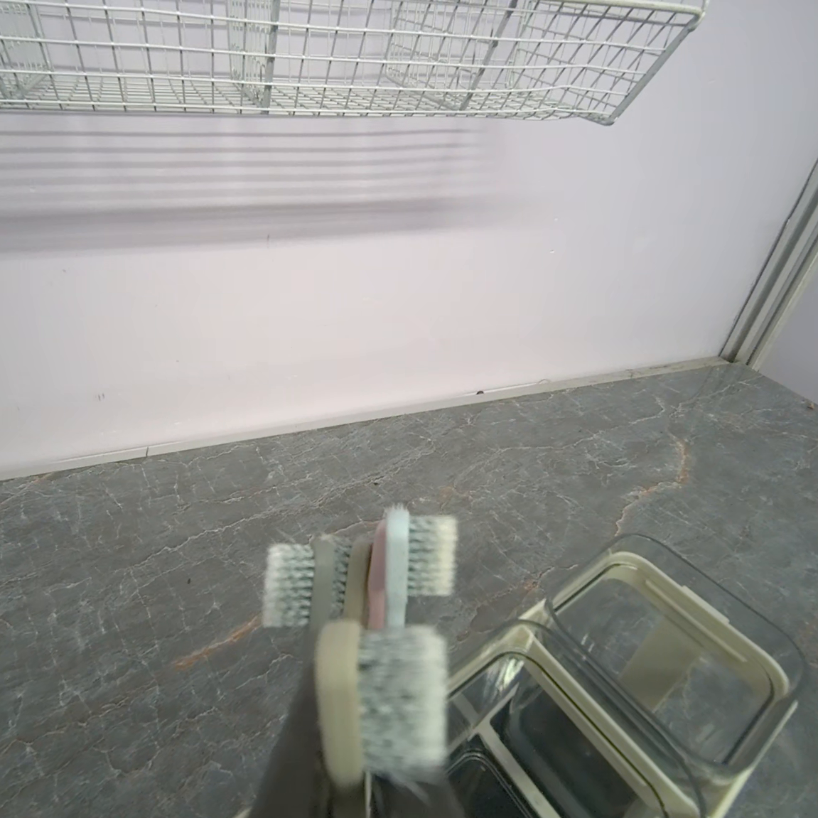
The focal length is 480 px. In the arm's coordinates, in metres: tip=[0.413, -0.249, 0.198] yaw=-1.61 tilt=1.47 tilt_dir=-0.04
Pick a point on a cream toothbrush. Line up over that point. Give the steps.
Cream toothbrush: at (337, 706)
Spot straight below the gripper: (343, 688)
Error right in the picture ≈ -0.002 m
Error up in the picture ≈ -0.017 m
Picture right, in the arm's axes = (cos(yaw), sin(yaw)) = (cos(-1.61), sin(-1.61)) = (-0.039, -0.999)
Picture up, in the arm's axes = (-sin(yaw), cos(yaw)) = (0.999, -0.039)
Move = error right × picture right + error up × picture up = -0.002 × (-0.039, -0.999) + (-0.017) × (0.999, -0.039) = (-0.017, 0.003) m
New position = tip + move = (0.413, -0.249) + (-0.017, 0.003) = (0.396, -0.246) m
Length of the move = √((-0.017)² + 0.003²) = 0.017 m
Lined up before the move (within 0.02 m)? 0.017 < 0.02, so yes
